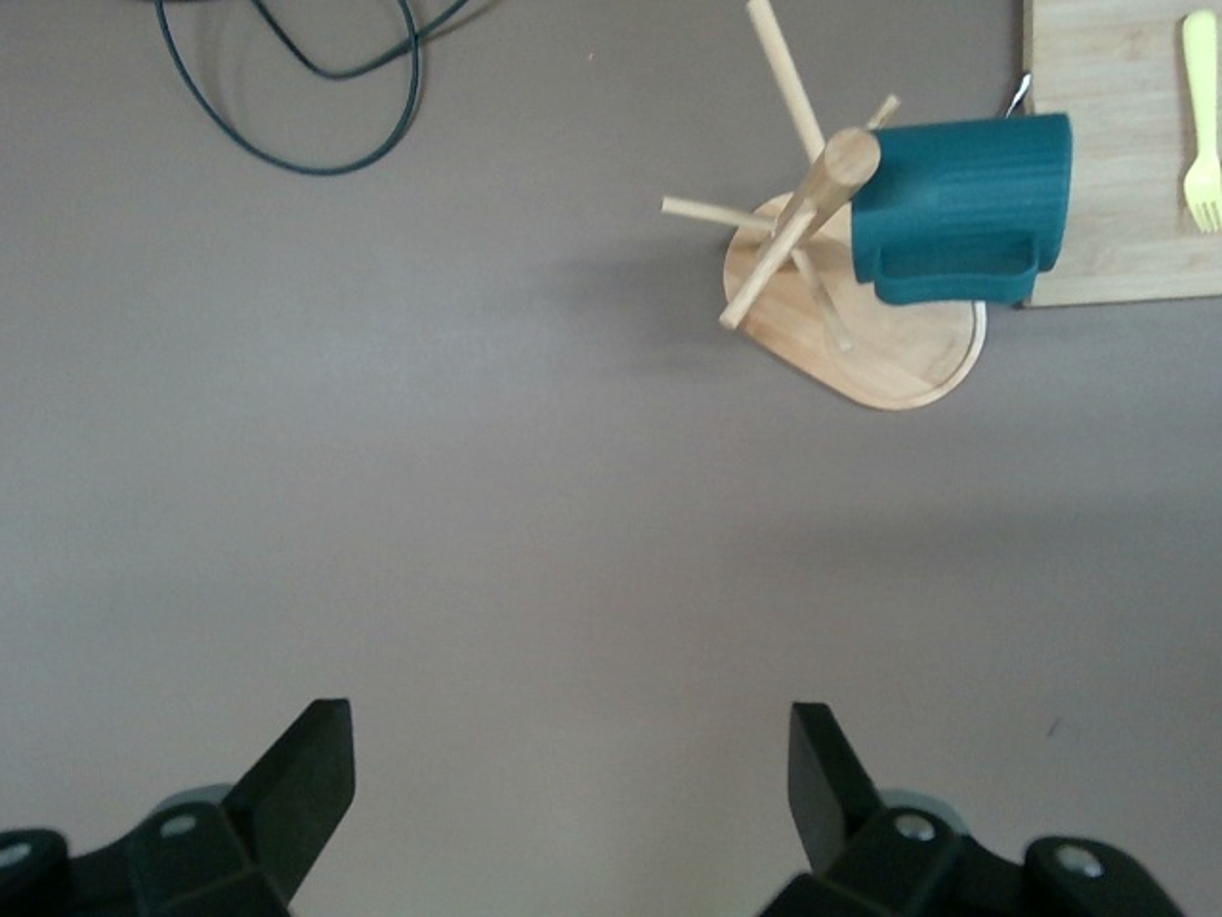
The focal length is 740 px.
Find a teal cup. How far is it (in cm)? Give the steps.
Pixel: (961, 211)
Edges: (961, 122), (964, 298)
Size in the image = sqrt((964 - 961)**2 + (298 - 122)**2) = 176 px
True size ~ 8.6 cm
Distance = focal length * true size / size in the image = 740 * 8.6 / 176 = 36.2 cm
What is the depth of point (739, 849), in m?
0.671
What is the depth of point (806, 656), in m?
0.645
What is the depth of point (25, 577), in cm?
69.3
